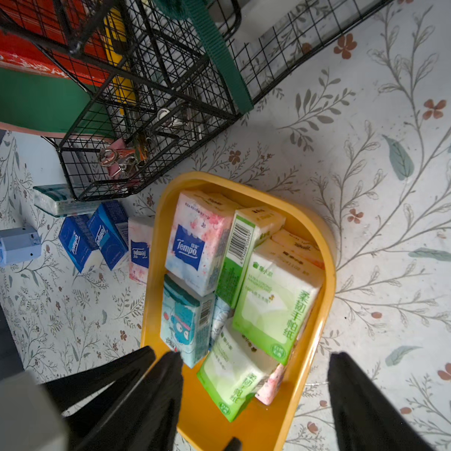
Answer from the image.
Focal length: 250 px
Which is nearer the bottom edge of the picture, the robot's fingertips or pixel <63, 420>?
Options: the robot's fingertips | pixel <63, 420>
pixel <63, 420>
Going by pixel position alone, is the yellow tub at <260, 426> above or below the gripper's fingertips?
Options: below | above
below
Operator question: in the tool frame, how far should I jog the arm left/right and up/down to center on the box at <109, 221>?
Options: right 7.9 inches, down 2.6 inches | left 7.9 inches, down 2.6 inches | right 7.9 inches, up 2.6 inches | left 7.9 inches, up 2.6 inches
left 7.9 inches, down 2.6 inches
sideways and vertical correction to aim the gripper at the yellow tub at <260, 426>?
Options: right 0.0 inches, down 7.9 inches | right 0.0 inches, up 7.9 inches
right 0.0 inches, down 7.9 inches
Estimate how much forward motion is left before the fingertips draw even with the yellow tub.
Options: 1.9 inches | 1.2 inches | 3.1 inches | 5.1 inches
3.1 inches
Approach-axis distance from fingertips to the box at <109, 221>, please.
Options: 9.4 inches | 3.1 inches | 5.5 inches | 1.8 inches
9.4 inches
